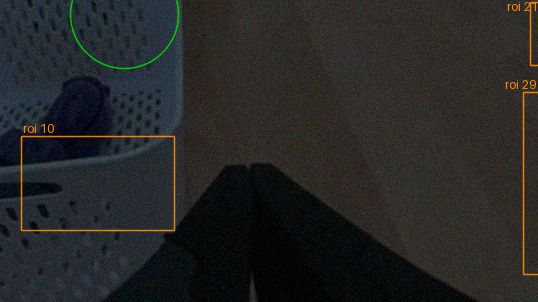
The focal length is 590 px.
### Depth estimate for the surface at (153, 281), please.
65 millimeters

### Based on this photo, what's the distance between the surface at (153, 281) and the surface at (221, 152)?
250 millimeters

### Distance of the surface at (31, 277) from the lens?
223 millimeters

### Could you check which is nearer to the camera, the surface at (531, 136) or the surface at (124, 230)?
The surface at (124, 230)

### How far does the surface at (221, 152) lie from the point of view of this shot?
314 millimeters

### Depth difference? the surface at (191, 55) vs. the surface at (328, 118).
59 millimeters

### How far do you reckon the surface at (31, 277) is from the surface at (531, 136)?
246 millimeters

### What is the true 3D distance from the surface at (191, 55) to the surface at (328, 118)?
113 millimeters

